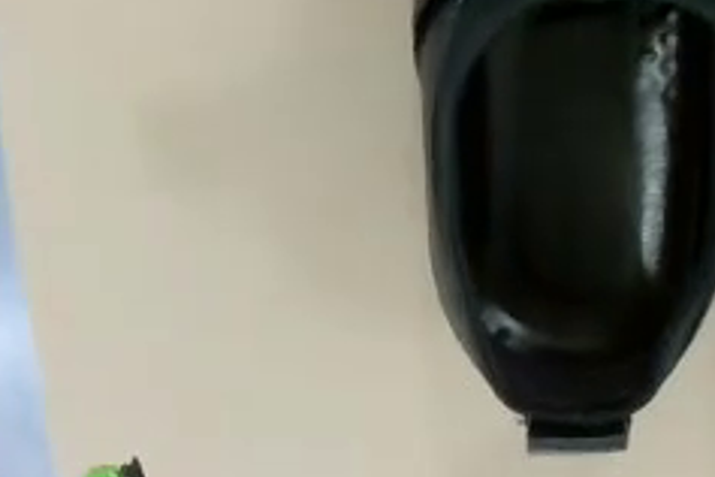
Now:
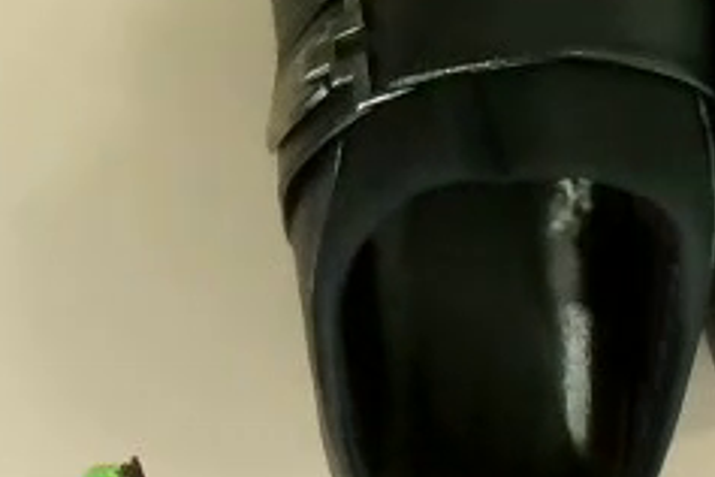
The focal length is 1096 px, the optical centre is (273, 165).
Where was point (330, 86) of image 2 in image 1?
out of view
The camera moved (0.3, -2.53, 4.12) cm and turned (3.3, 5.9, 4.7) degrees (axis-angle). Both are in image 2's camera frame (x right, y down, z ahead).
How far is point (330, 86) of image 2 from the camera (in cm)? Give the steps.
Match in image 1: out of view, so can't triangulate
Depth by eye ≈ 17.7 cm
